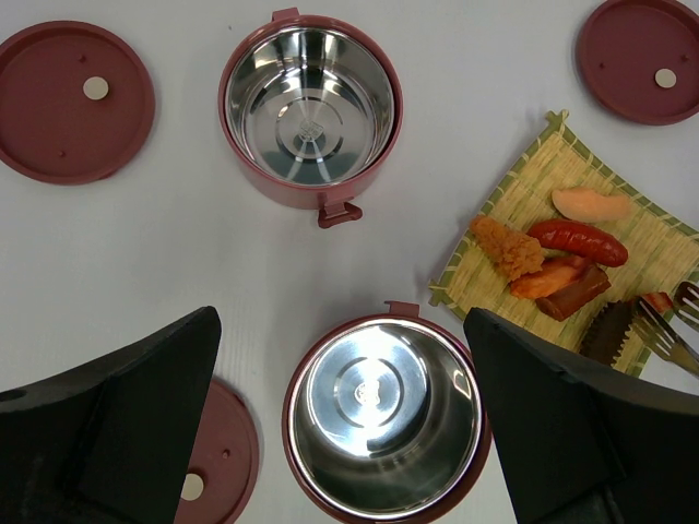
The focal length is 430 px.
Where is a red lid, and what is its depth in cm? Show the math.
Position in the image: (61, 135)
Opposite edges: (77, 22), (77, 183)
Size in the image = 183 - 22 = 161 px
Actual size: about 14.4 cm
Distance from the camera = focal length * actual size / size in the image = 430 * 14.4 / 161 = 38.5 cm
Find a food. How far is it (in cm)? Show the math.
Position in the image: (581, 239)
Opposite edges: (533, 226), (627, 254)
Size in the image = sqrt((627 - 533)^2 + (254 - 226)^2) = 98 px
Actual size: about 9.0 cm
Distance from the camera = focal length * actual size / size in the image = 430 * 9.0 / 98 = 39.5 cm
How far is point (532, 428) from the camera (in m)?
0.10
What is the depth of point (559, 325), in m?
0.39
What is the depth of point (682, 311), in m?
0.41
